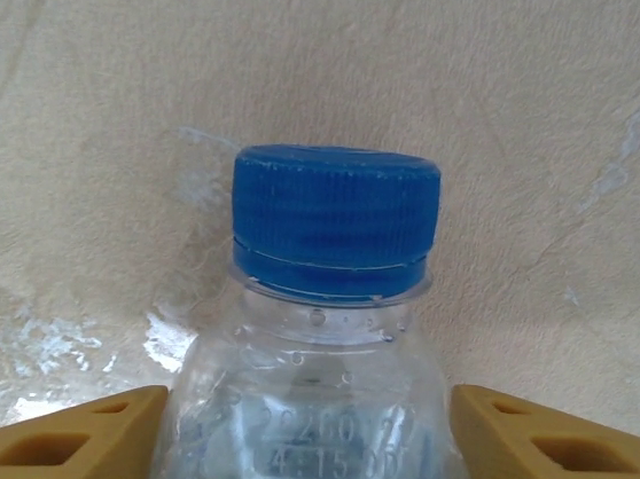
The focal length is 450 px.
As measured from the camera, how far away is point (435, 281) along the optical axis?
0.104 meters

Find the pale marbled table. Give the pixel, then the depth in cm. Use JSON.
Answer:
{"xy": [82, 110], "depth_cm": 9.3}

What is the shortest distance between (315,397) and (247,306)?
23 millimetres

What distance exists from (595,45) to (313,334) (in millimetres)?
80

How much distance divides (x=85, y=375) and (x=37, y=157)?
54mm

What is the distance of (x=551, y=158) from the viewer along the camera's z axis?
0.318 ft

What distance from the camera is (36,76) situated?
0.299ft

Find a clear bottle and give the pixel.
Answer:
(314, 338)

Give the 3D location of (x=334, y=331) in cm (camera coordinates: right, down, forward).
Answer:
(0.3, 1.8, 8.6)

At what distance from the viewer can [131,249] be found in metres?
0.102

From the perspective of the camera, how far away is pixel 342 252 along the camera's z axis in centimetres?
7.7

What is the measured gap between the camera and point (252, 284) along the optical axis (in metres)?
0.086

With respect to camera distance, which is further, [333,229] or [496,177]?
[496,177]

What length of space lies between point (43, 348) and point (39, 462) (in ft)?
0.147

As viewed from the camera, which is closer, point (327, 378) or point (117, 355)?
point (327, 378)

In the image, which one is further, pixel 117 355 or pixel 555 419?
pixel 117 355

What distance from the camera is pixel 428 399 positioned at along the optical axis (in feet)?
0.307

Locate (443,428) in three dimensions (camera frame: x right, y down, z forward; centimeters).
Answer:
(2.5, 3.8, 9.1)

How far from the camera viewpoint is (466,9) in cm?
8.9
